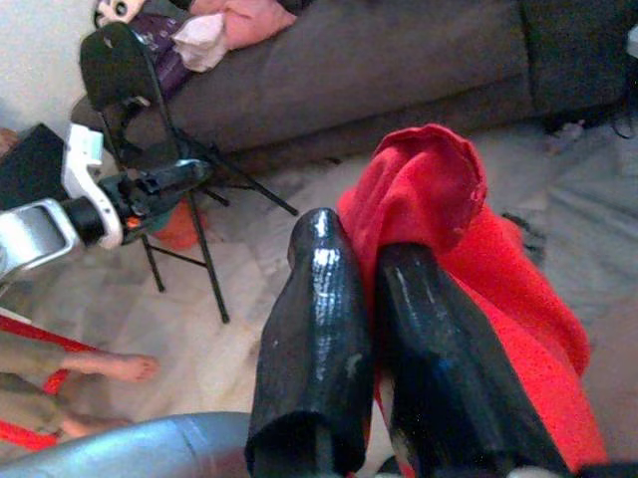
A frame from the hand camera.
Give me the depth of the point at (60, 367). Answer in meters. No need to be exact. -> 1.16 metres
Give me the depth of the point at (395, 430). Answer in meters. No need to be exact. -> 0.06 metres
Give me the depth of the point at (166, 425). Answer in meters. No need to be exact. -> 0.36 metres
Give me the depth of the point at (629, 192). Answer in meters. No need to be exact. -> 0.87 metres
